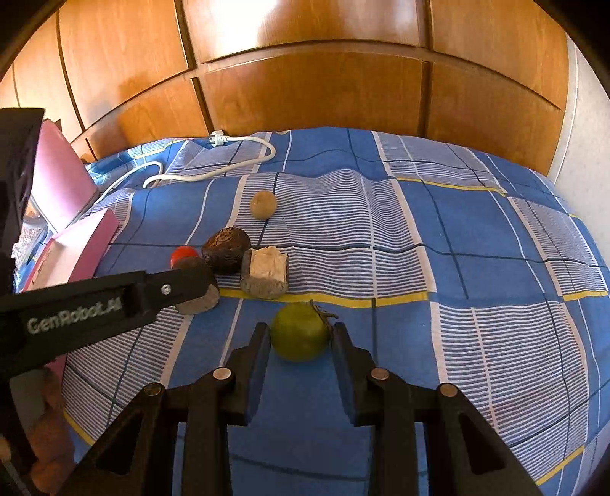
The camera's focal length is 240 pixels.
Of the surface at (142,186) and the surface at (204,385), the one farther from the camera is the surface at (142,186).
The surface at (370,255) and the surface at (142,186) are 34.6 cm apart.
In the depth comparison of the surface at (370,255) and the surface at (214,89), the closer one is the surface at (370,255).
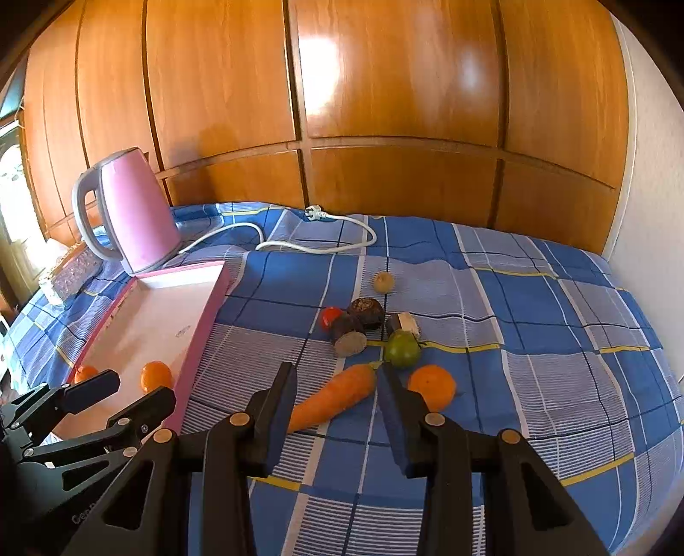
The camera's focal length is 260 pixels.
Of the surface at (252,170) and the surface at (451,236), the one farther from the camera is the surface at (252,170).
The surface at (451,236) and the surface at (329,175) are 25.7 cm apart.
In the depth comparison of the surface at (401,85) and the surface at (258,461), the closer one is the surface at (258,461).
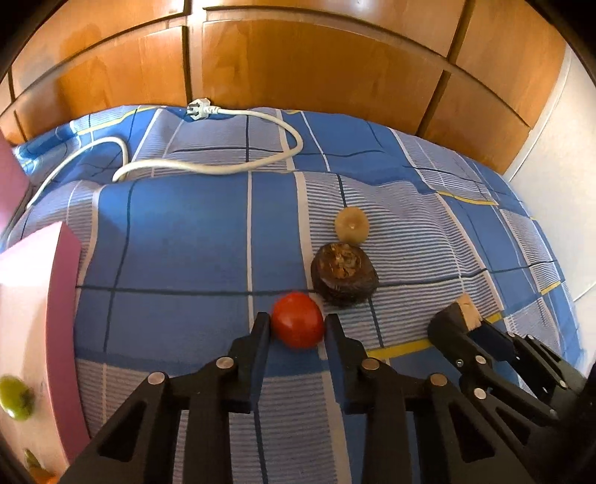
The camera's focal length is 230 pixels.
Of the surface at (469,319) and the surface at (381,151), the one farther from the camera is the surface at (381,151).
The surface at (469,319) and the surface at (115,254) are 24.8 cm apart.
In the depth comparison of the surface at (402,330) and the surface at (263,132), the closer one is the surface at (402,330).
